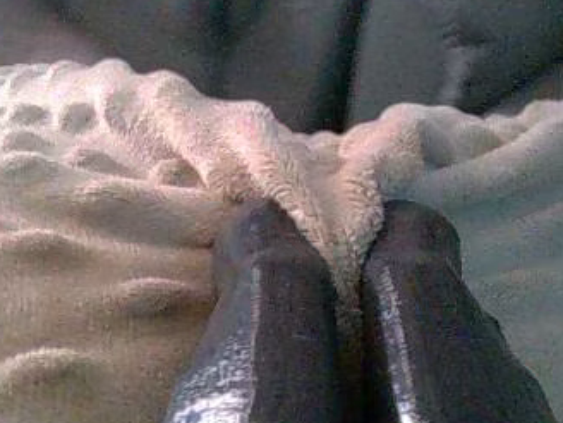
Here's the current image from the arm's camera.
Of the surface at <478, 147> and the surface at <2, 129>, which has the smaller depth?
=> The surface at <478, 147>
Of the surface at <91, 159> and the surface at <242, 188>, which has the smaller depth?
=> The surface at <242, 188>
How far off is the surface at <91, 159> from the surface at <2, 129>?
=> 1.4 inches
